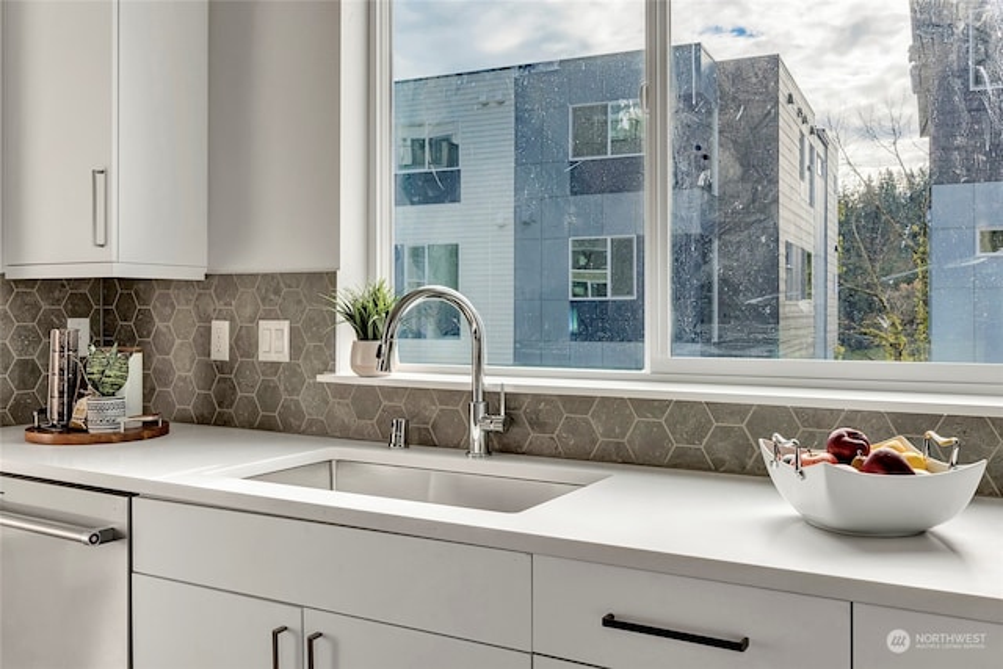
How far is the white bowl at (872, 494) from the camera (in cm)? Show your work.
Opposite edges: (758, 444), (985, 473)
Physical size: about 33.3 cm
Size in pixels = sqrt((985 - 758)^2 + (473 - 444)^2) = 229 px
Focal length: about 910 px
Distance from the camera = focal length * physical size / size in pixels = 910 * 33.3 / 229 = 132.3 cm
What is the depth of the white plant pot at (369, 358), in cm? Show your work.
Opposite edges: (368, 340), (368, 377)
Physical size: about 9.2 cm
Size in pixels = 377 - 340 = 37 px
Distance from the camera = focal length * physical size / size in pixels = 910 * 9.2 / 37 = 226.3 cm
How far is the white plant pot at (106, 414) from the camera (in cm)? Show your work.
Opposite edges: (86, 414), (126, 414)
Physical size: about 10.1 cm
Size in pixels = 126 - 86 = 40 px
Distance from the camera = focal length * physical size / size in pixels = 910 * 10.1 / 40 = 229.8 cm
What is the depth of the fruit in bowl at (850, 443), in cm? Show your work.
Opposite edges: (826, 445), (870, 445)
Physical size: about 7.0 cm
Size in pixels = 870 - 826 = 44 px
Distance from the camera = focal length * physical size / size in pixels = 910 * 7.0 / 44 = 144.8 cm
